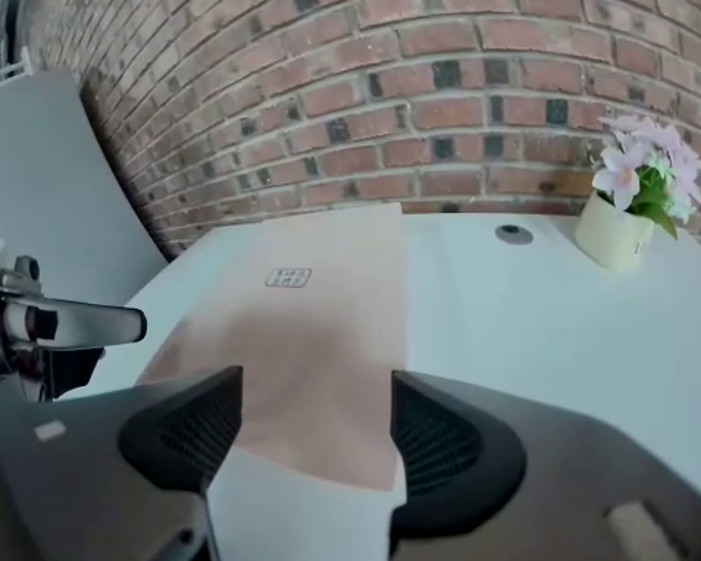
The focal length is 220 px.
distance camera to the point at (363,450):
11.2 centimetres
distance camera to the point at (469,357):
19.3 centimetres
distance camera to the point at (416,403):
7.0 centimetres
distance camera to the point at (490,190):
34.7 centimetres
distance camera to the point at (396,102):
28.6 centimetres
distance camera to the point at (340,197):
42.9 centimetres
